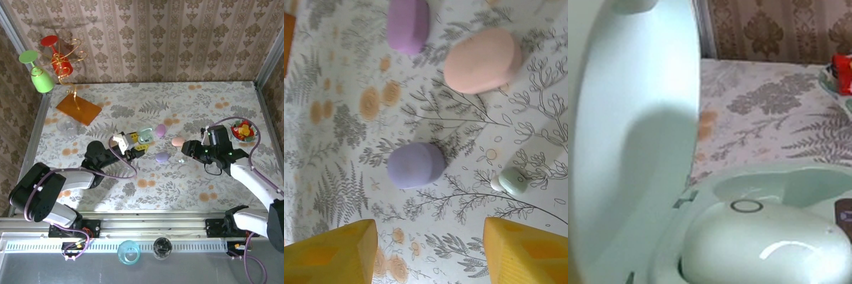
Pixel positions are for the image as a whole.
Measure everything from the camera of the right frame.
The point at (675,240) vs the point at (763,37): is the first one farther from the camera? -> No
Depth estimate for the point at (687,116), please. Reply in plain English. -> The point at (687,116) sits 105 mm from the camera.
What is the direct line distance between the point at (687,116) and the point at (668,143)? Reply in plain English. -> Measured point to point, the point at (687,116) and the point at (668,143) are 9 mm apart.
